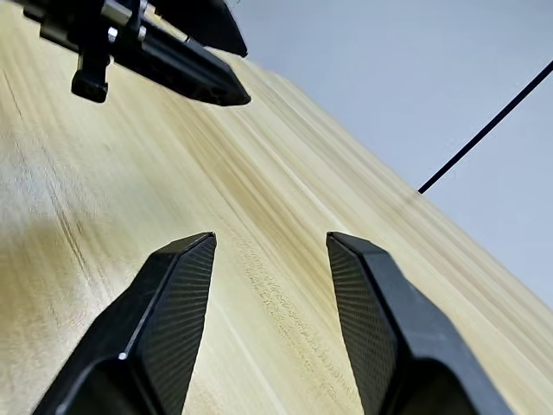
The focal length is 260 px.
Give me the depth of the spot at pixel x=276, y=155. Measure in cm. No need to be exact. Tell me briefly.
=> The spot at pixel x=276, y=155 appears at a camera distance of 37 centimetres.
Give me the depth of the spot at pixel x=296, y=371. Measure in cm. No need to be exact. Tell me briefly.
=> The spot at pixel x=296, y=371 appears at a camera distance of 15 centimetres.
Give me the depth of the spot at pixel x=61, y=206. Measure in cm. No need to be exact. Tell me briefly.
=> The spot at pixel x=61, y=206 appears at a camera distance of 14 centimetres.
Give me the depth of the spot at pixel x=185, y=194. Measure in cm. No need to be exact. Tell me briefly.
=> The spot at pixel x=185, y=194 appears at a camera distance of 21 centimetres.
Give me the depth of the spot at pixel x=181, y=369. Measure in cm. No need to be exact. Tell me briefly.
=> The spot at pixel x=181, y=369 appears at a camera distance of 7 centimetres.
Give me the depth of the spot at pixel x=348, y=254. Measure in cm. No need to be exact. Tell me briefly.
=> The spot at pixel x=348, y=254 appears at a camera distance of 7 centimetres.
